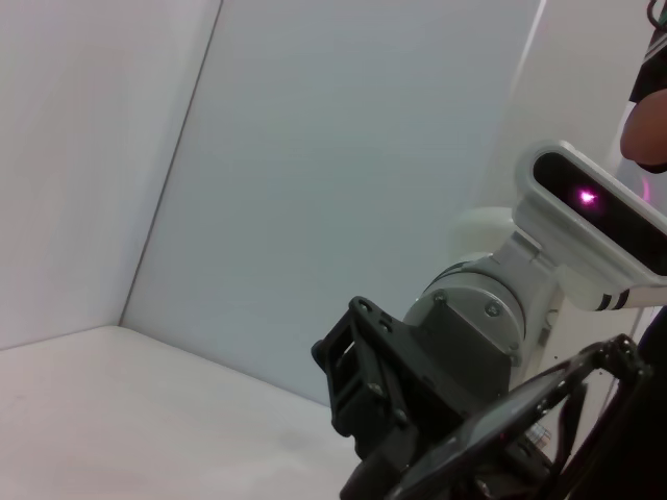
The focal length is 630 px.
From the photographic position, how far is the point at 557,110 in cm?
177.4

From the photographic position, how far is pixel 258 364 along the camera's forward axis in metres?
0.836

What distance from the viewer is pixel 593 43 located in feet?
5.770

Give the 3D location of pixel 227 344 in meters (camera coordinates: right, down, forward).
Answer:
(-0.132, 0.121, 0.843)

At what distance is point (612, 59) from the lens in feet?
5.866

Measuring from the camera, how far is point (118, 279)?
82.5 cm

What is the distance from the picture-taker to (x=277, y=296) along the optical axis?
0.829 metres

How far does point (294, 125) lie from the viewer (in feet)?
2.676

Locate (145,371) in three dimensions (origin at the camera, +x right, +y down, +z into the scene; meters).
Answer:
(-0.207, 0.135, 0.726)

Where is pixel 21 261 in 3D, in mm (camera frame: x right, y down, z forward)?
(-297, 9, 622)

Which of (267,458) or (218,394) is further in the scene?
(218,394)

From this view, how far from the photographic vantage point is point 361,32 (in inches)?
31.24

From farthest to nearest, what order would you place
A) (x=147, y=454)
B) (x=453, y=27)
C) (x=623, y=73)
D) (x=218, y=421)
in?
(x=623, y=73)
(x=453, y=27)
(x=218, y=421)
(x=147, y=454)

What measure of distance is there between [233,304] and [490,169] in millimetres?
371

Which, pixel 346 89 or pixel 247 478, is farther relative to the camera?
pixel 346 89

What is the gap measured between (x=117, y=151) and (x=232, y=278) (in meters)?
0.222

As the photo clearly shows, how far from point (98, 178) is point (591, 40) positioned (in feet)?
4.987

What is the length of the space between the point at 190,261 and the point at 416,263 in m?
0.300

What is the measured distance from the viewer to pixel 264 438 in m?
0.653

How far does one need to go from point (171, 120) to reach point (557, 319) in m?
1.429

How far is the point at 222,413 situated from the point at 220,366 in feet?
0.521

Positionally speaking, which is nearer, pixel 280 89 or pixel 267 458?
pixel 267 458

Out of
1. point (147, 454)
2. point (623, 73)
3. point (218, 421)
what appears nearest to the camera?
point (147, 454)
